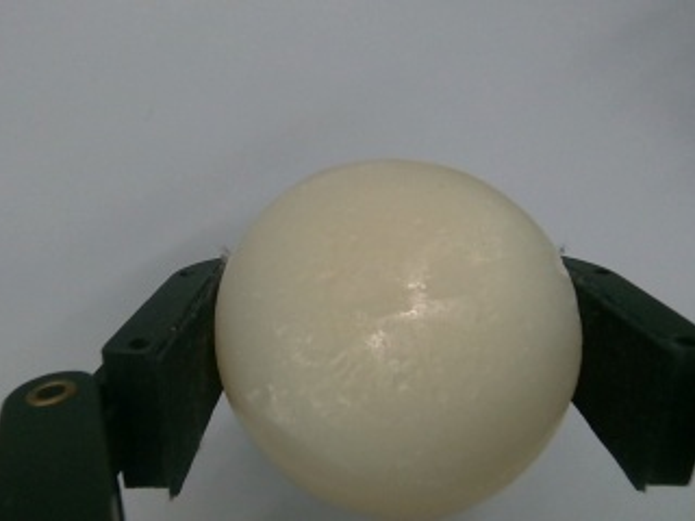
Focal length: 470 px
Query: Looking at this photo, what's the depth of the cream-coloured ball at (398, 335)? A rough figure will do.
Result: 63 millimetres.
Query: What's the depth of pixel (524, 242) in this frame? A rough figure will do.
Result: 72 millimetres.
Query: please estimate depth for pixel (565, 57)
A rough figure will do.
Result: 231 millimetres.
Query: How far does pixel (22, 376) lie from the point of view of this shot? A rough figure will do.
Result: 147 millimetres.
Query: Guess how far pixel (535, 83) is from the lens. A rough figure will do.
Result: 221 millimetres.
Query: 200 millimetres — is pixel (546, 461) closer than that to the camera?
Result: Yep.
